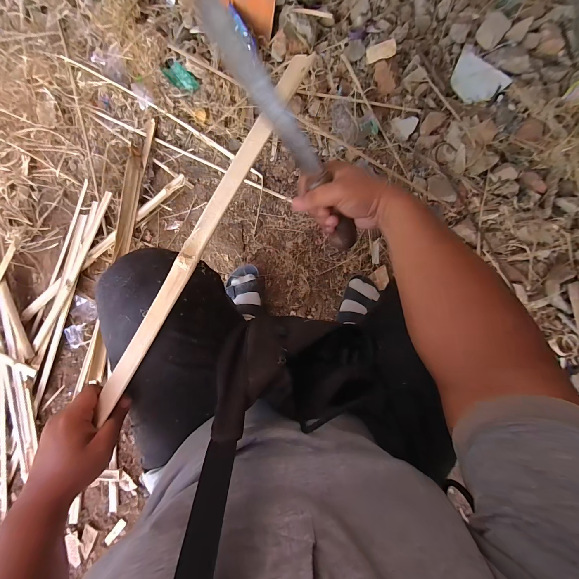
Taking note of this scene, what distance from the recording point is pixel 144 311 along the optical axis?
34.2 centimetres

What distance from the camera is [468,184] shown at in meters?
0.770

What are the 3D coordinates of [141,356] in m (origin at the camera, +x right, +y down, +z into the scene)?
(-0.184, 0.082, 0.329)

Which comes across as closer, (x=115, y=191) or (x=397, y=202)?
(x=397, y=202)

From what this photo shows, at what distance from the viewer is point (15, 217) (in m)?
0.809

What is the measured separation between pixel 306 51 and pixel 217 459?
1.034 metres

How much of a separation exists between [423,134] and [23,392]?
4.538 ft

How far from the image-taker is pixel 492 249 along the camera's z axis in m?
0.736

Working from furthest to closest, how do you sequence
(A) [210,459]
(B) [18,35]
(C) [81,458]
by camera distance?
(B) [18,35] > (C) [81,458] > (A) [210,459]

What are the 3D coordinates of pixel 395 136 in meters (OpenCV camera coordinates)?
(0.308, -0.448, 0.785)

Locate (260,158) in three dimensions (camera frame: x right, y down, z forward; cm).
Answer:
(-9.2, -40.5, 81.5)

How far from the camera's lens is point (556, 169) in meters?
0.778

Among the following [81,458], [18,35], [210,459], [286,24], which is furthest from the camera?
[18,35]

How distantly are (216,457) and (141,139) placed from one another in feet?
3.153

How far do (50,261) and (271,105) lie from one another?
910 millimetres

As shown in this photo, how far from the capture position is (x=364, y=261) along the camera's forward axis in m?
0.770

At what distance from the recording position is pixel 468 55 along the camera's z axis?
0.823m

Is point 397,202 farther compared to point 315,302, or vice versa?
point 315,302

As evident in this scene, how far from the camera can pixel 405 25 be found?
80.3cm

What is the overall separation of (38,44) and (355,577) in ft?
4.641

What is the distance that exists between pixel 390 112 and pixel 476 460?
2.933 ft

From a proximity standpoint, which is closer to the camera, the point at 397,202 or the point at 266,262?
the point at 397,202

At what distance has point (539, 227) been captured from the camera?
0.731 m
